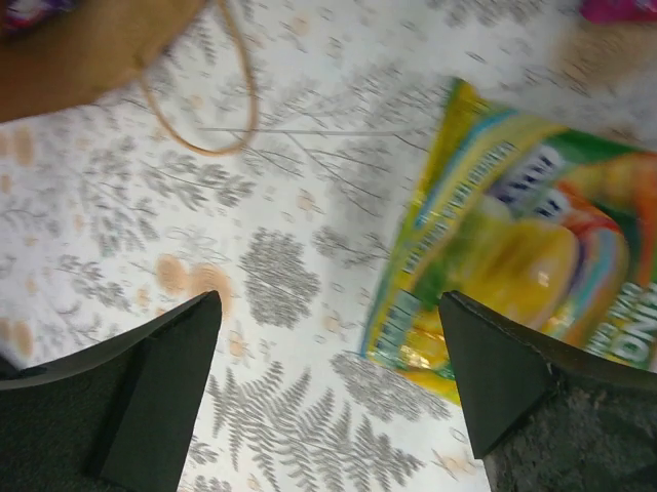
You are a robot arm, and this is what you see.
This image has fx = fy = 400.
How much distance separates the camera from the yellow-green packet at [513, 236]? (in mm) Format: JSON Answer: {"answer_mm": 153}
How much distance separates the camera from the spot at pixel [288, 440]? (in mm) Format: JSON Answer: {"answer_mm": 260}
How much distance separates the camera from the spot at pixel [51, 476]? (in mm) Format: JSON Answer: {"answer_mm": 65}
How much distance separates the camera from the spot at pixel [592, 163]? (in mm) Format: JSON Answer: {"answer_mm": 144}
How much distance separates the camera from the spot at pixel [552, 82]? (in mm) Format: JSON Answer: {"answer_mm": 166}
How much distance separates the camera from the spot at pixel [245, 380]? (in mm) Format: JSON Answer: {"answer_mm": 272}
